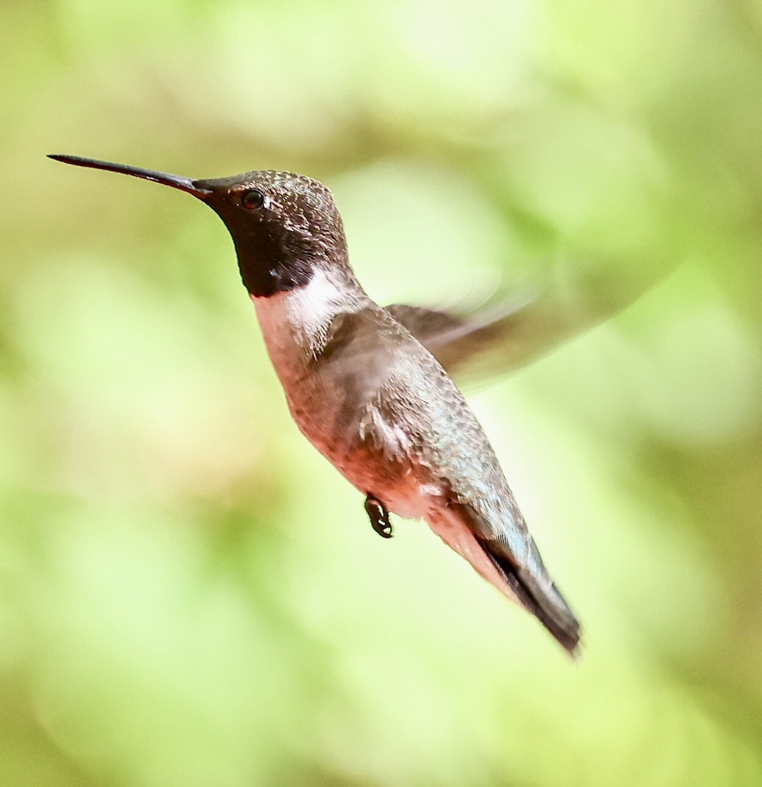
I'd like the distance from the camera to the hummingbird. Reply in plain English.
6.2 inches or so.
What is the distance between the camera and point (318, 276)? Reply in plain English.
Its depth is about 6.5 inches.
Along the viewing direction, how far away is point (306, 205)? Reply in plain English.
Maybe 6.4 inches.
Depth estimate for point (421, 408), please. Reply in plain English.
The camera is 6.7 inches from point (421, 408).
Length of the straight line joining the hummingbird near (376, 379) and point (421, 408)? Reply in plain English.
About 0.6 inches, straight-line.
Tell me the distance from the camera to point (442, 488). Reply in plain English.
About 6.8 inches from the camera.
In three-dimensional space, how far apart are point (318, 276) and point (306, 205)? Reply in plain English.
Around 0.3 inches, point to point.
